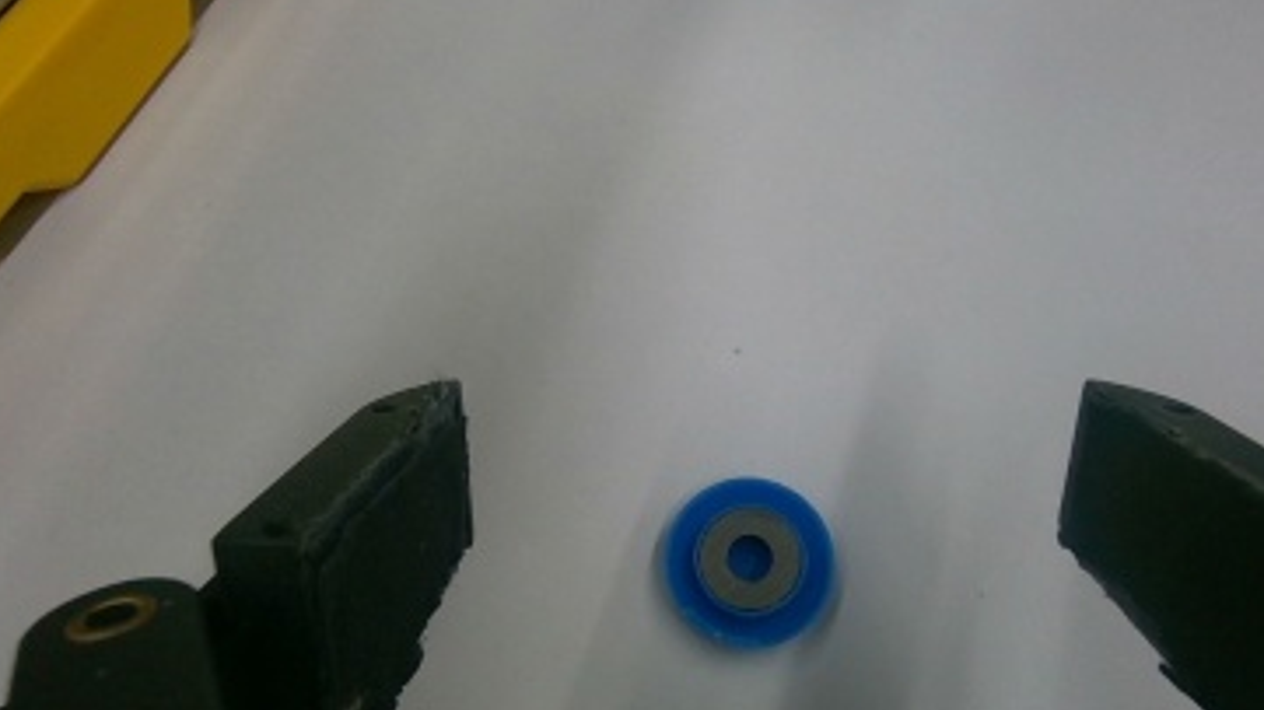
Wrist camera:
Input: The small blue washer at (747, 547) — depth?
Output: around 13.5 cm
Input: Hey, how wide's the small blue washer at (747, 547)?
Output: around 2.9 cm
